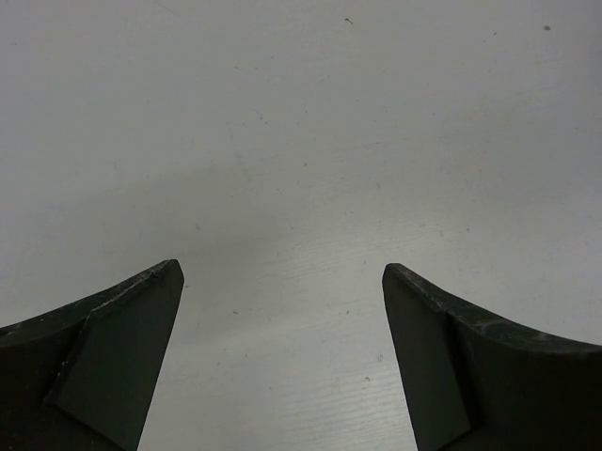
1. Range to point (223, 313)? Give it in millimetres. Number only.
312
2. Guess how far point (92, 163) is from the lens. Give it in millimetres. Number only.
339
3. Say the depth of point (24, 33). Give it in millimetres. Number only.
368
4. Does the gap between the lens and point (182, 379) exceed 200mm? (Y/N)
Y
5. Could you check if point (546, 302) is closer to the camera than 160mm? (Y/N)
N
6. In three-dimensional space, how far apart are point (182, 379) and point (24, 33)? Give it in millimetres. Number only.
374
